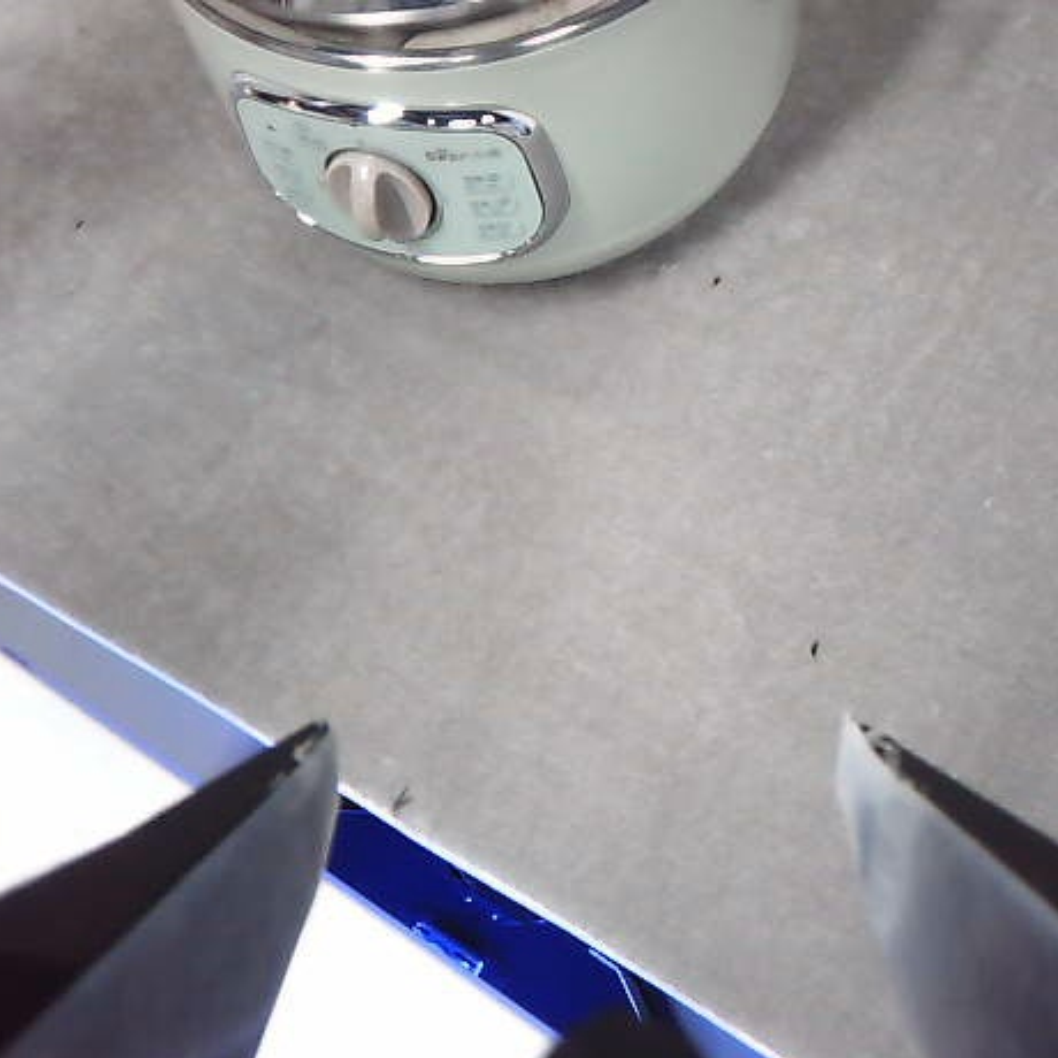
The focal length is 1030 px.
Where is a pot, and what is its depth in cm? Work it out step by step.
Pixel: (638, 113)
Edges: (244, 142), (755, 142)
Span in the image = 755 - 244 = 511 px
Physical span ≈ 19.5 cm
Distance from the camera = focal length · physical span / span in the image = 1030 · 19.5 / 511 = 39.3 cm
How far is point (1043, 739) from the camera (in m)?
0.363
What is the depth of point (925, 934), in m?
0.109
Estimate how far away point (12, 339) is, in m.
0.468
